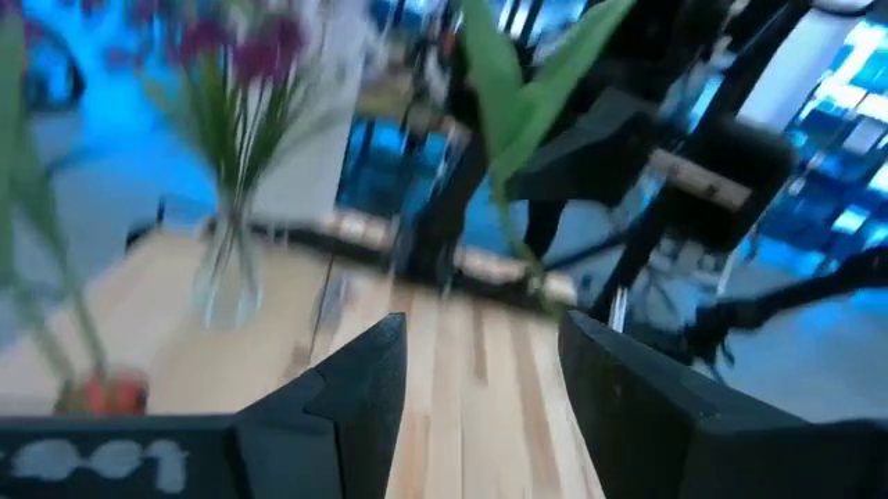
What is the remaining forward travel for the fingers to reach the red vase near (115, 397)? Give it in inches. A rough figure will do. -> 3 in
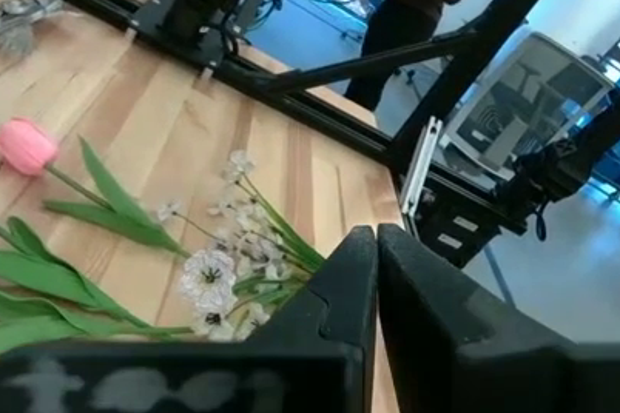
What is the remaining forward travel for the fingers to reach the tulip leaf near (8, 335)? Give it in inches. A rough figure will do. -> 5 in
